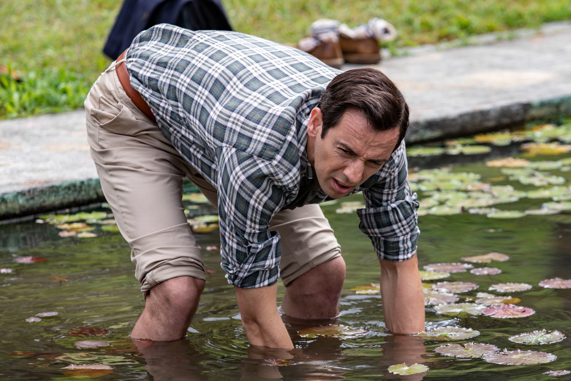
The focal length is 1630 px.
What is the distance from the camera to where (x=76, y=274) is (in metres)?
7.06

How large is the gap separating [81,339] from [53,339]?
0.10 meters

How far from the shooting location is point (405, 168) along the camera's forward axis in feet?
16.8

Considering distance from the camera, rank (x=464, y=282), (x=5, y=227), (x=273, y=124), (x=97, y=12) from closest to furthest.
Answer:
(x=273, y=124) → (x=464, y=282) → (x=5, y=227) → (x=97, y=12)

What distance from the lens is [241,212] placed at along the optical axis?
180 inches

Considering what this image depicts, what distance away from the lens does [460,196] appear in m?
8.63

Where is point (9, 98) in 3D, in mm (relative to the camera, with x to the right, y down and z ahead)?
(-2020, -672, 11913)

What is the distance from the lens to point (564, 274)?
259 inches

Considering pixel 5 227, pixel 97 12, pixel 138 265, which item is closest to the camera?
pixel 138 265

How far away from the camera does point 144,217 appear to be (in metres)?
5.45

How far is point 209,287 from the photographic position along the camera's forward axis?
6805mm

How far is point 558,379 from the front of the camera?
476 centimetres

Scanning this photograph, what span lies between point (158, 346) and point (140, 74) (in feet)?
3.05

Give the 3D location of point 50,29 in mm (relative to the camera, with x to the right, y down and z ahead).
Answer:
(-2261, -1547, 15664)

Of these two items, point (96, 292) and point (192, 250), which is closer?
point (192, 250)

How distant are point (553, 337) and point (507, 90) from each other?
22.3 ft

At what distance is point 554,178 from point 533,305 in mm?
3117

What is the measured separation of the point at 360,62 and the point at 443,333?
8.80m

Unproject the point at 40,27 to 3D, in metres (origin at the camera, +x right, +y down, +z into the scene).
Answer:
(-2.37, -1.57, 15.75)

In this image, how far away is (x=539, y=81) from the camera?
12.6 metres

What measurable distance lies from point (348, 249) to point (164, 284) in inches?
89.2

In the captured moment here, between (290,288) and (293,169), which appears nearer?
(293,169)
